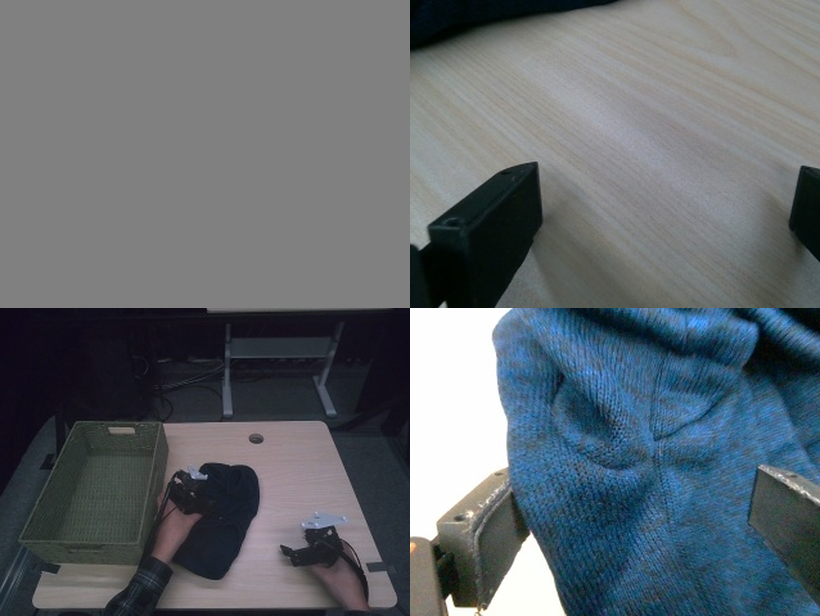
A straight line from the sweater @ (x=444, y=19) to the spot at (x=453, y=145) would be 0.07 m long.
A straight line from the spot at (x=666, y=277) to the spot at (x=412, y=100) would be 0.13 m long.
A straight line from the spot at (x=750, y=154) to the spot at (x=761, y=177) would be 0.01 m long.
A straight line from the spot at (x=659, y=56) to the spot at (x=737, y=52) would be 0.04 m long.
Of the spot at (x=453, y=145) and the sweater @ (x=444, y=19), the camera is farther from the sweater @ (x=444, y=19).
